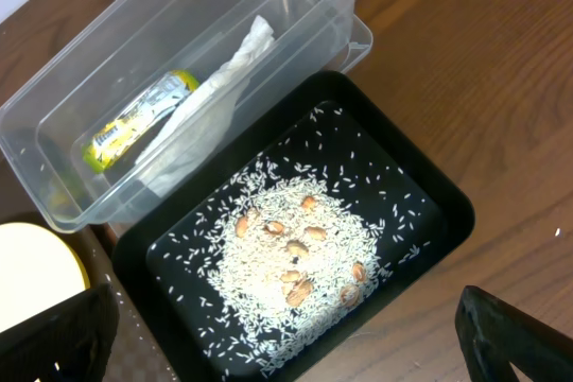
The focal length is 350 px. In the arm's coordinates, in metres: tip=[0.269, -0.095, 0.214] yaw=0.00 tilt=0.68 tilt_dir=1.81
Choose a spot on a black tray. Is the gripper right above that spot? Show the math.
Black tray: pixel (326, 116)
Spot straight below the gripper: (329, 283)
Offset right in the image ≈ 0.000 m
Offset up in the image ≈ 0.158 m
Image right, in the arm's axes = (cos(yaw), sin(yaw)) = (cos(0.00), sin(0.00)) = (1.000, 0.000)
Image up, in the arm's axes = (-sin(yaw), cos(yaw)) = (0.000, 1.000)
Move = offset right · image right + offset up · image up = 0.000 · (1.000, 0.000) + 0.158 · (0.000, 1.000) = (0.000, 0.158) m
New position = tip + move = (0.269, -0.095) + (0.000, 0.158) = (0.269, 0.063) m
Distance to move = √(0.000² + 0.158²) = 0.158 m
Lined up (within 0.02 m)? 0.158 ≥ 0.02, so no
